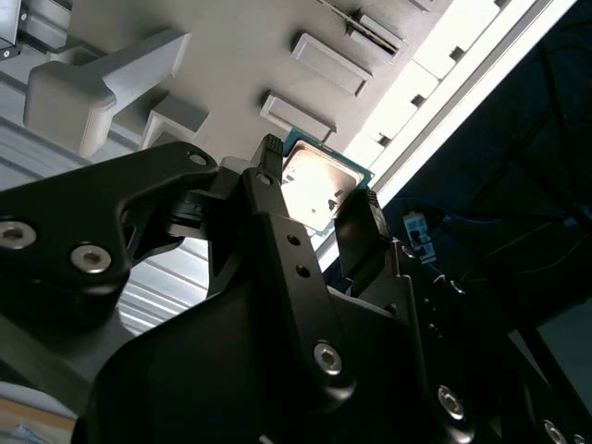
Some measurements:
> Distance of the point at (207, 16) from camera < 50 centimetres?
Yes
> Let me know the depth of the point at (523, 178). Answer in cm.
Estimated at 121.1 centimetres.
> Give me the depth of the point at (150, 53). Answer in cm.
The camera is 20.0 centimetres from the point at (150, 53).
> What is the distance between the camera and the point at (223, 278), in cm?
Estimated at 9.9 centimetres.
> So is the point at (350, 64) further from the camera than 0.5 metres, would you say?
No
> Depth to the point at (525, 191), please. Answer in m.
Depth: 1.237 metres.
